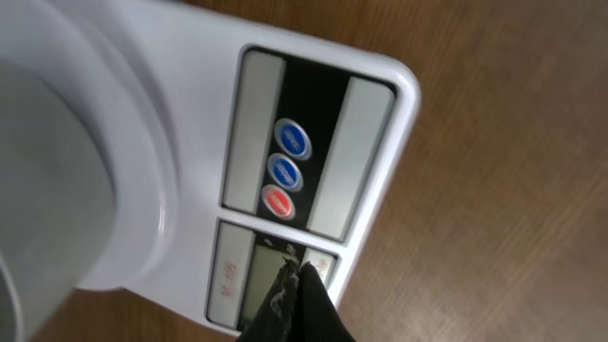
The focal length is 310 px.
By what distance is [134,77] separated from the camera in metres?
0.114

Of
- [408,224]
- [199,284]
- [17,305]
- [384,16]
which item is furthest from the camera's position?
[199,284]

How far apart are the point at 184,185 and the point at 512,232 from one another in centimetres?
13.7

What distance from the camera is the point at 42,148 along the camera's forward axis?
0.096 meters

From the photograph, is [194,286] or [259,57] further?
[194,286]

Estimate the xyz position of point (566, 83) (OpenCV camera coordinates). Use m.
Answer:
(0.087, -0.029, 0.101)

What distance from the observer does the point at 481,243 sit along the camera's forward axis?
0.129m

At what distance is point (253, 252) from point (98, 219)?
0.206 ft

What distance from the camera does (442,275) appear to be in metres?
0.140

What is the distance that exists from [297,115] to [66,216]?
84mm

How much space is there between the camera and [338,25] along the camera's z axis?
114mm

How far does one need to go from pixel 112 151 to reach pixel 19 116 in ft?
0.095

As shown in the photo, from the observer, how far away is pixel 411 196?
130mm

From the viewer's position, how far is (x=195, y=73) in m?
0.114

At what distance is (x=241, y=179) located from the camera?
127 mm

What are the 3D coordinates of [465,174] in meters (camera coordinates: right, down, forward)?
(0.063, 0.001, 0.121)

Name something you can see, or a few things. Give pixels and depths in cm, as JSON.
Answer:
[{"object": "scale", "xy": [381, 113], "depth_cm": 10.6}, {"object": "grey display", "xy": [261, 275], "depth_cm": 14.6}]

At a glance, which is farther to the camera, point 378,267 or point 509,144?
point 378,267
